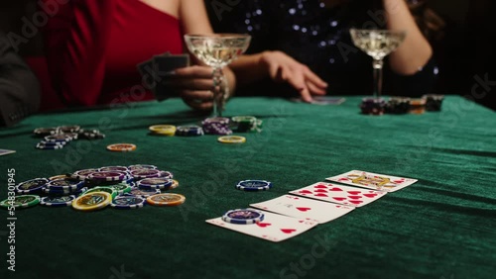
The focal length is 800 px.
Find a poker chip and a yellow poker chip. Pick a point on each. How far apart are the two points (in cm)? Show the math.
Poker chip: pixel (243, 216), depth ≈ 77.1 cm
Yellow poker chip: pixel (92, 201), depth ≈ 81.5 cm
Gap in the image plane ≈ 15.3 cm
Depth gap = 81.5 − 77.1 = 4.4 cm
Distance = √(gap in the image plane² + depth gap²) = √(15.3² + 4.4²) = 15.9 cm
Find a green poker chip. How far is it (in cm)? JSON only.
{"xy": [103, 190], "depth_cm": 83.8}
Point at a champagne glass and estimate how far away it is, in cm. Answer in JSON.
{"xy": [217, 58], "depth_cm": 125.8}
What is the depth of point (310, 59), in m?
1.965
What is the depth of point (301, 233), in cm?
74.8
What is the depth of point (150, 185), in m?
0.871
